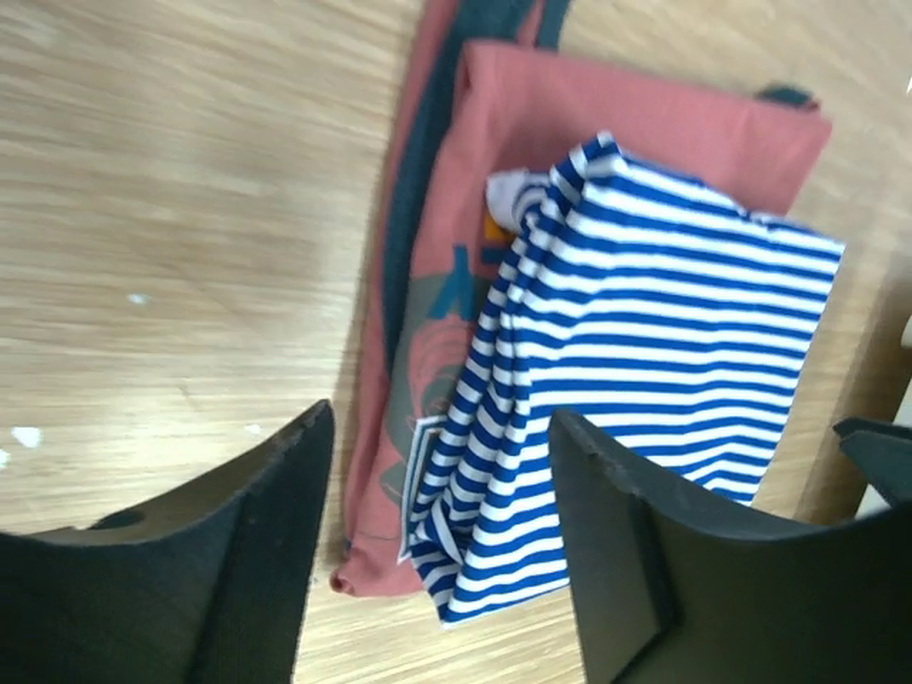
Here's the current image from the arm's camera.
Measured sideways from the fingers, the position of the red cloth at (x=527, y=103) is 28 mm to the right.
The small white scrap at (x=26, y=435) is located 126 mm from the end effector's fingertips.
Counting only the direction the gripper points, the red cloth at (x=527, y=103) is ahead of the jaw tips by 101 mm.
